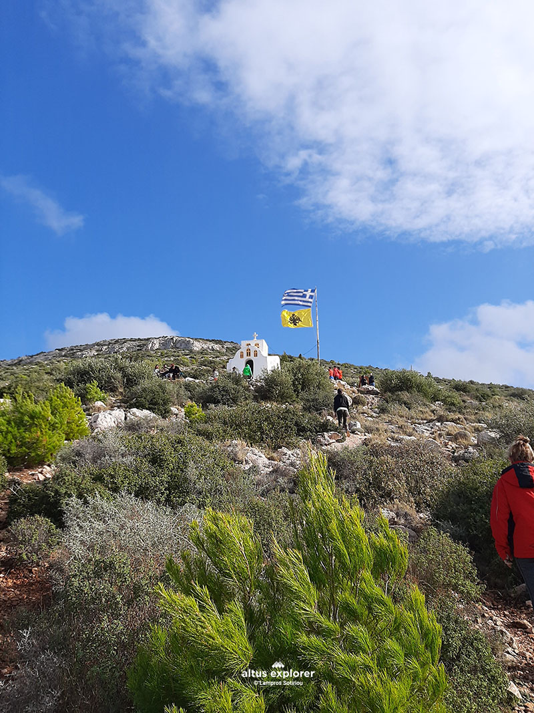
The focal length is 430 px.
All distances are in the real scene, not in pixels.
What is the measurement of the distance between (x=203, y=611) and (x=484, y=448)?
25.5ft

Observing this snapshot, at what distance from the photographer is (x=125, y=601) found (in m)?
3.15

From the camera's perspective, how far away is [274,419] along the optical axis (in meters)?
10.6

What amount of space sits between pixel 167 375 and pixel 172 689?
64.4 ft

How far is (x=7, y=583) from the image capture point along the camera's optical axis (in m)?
4.06

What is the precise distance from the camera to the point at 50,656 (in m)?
2.66

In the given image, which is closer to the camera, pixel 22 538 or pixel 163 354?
pixel 22 538

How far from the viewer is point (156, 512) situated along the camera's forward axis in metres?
4.57

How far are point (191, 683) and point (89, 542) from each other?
235 centimetres

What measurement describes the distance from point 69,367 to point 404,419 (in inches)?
543

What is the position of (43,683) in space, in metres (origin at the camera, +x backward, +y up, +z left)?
(-2.50, -1.92, 1.31)

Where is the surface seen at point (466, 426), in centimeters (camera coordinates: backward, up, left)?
(-1250, -206, -586)

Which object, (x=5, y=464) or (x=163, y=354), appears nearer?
(x=5, y=464)

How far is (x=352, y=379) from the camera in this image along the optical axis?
28.1 metres

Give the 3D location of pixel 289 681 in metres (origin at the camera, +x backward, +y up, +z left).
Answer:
(-1.94, -1.48, -0.10)

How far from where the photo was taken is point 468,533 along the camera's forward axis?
526 centimetres

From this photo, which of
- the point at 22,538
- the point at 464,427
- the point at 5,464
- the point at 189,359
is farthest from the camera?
the point at 189,359

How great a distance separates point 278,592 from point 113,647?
4.41 ft

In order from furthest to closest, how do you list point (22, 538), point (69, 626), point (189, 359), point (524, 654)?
point (189, 359), point (22, 538), point (524, 654), point (69, 626)

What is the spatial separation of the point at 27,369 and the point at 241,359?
51.4 ft

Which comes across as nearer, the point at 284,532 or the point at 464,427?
the point at 284,532

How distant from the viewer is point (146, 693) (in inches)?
82.0

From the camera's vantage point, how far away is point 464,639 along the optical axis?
10.9 feet
